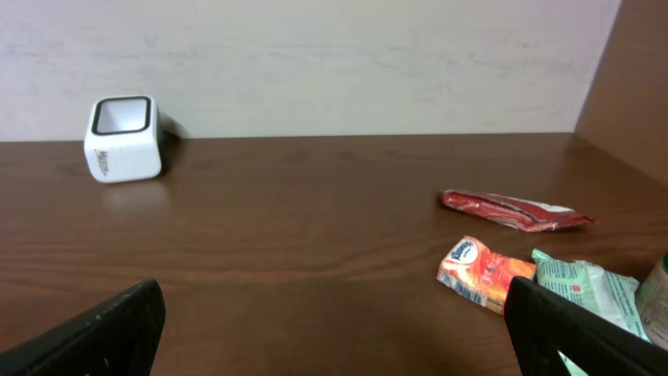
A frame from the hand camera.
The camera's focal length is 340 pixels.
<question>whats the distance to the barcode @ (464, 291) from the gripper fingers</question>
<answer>25.2 centimetres in a straight line.</answer>
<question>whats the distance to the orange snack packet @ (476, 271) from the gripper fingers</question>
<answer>25.3 centimetres in a straight line.</answer>
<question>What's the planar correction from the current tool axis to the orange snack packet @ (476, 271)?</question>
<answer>It's 13.1 centimetres right and 12.6 centimetres down.</answer>
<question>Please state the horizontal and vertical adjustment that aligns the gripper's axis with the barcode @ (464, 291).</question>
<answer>You'd move 12.1 centimetres right and 14.3 centimetres down.</answer>
